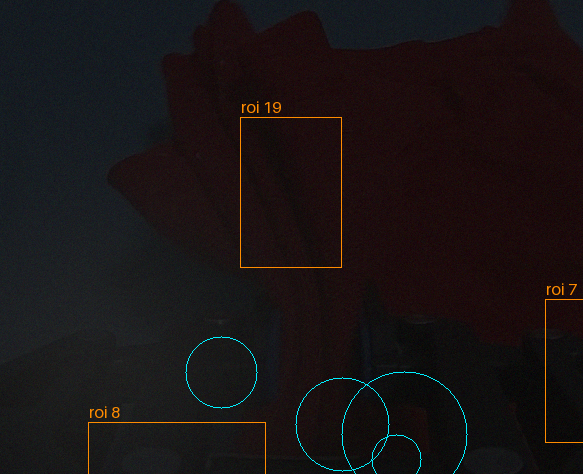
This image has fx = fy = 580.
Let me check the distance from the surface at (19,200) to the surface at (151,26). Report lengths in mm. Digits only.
140
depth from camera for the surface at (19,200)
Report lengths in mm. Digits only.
243
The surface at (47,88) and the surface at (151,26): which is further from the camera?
surface at (151,26)
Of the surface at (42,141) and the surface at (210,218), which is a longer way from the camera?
surface at (42,141)
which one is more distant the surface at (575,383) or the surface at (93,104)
surface at (93,104)
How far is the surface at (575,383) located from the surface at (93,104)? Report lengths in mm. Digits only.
265
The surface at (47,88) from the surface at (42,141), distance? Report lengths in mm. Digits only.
34
